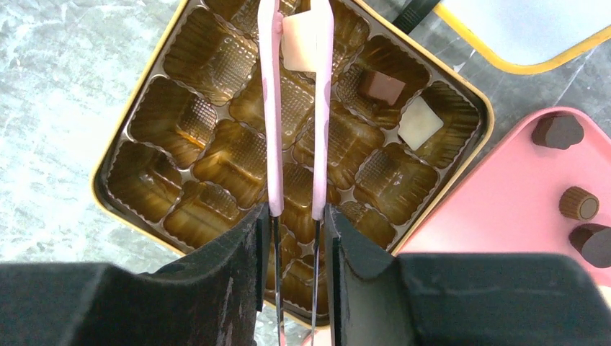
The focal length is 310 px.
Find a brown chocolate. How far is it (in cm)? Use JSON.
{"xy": [558, 130], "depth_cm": 21.6}
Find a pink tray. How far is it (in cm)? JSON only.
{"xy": [497, 216], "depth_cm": 24.8}
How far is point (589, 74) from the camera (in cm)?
22.6
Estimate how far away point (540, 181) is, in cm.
24.1
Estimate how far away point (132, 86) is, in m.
0.23
